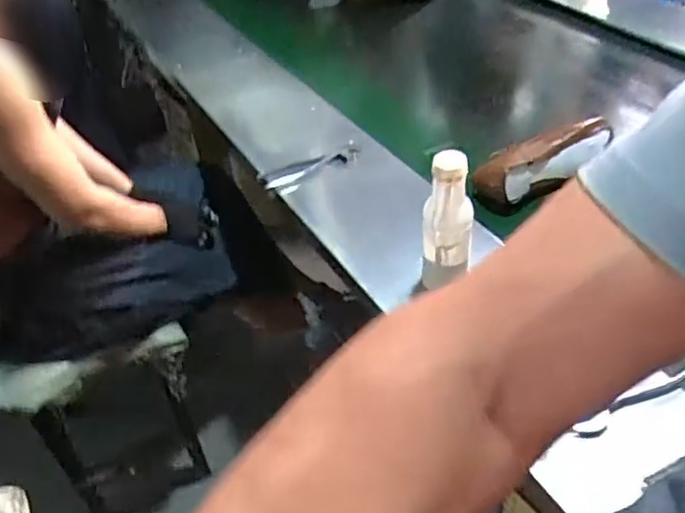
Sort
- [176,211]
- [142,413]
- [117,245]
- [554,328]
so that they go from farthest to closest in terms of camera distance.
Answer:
1. [142,413]
2. [176,211]
3. [117,245]
4. [554,328]

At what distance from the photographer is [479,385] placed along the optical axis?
0.23 metres

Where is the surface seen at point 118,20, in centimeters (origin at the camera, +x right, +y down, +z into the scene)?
(-69.5, -73.0, 199.7)

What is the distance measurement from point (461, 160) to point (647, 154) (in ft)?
1.75

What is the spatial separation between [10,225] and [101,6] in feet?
4.18

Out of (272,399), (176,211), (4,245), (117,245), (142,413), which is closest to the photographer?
(4,245)

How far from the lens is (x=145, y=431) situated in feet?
4.60

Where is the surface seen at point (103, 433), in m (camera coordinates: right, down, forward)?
(-0.497, 0.368, 1.343)

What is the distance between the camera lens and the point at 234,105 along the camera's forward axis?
1738 millimetres

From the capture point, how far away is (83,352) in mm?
1135

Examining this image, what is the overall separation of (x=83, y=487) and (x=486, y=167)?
1009mm

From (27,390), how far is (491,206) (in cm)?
81.9

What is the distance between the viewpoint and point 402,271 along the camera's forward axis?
1.04 meters

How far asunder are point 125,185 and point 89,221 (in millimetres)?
196

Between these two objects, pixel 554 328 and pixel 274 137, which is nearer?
pixel 554 328

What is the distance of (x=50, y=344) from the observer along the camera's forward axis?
1109mm

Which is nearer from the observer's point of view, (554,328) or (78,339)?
(554,328)

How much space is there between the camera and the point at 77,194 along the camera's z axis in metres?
0.97

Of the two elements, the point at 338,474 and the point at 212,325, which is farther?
the point at 212,325

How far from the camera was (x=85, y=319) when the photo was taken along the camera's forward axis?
3.636 feet

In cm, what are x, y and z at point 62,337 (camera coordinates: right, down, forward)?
(-48.2, 13.9, 111.0)

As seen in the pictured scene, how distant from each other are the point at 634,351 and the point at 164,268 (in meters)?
1.09

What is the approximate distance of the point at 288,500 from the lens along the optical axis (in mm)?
222
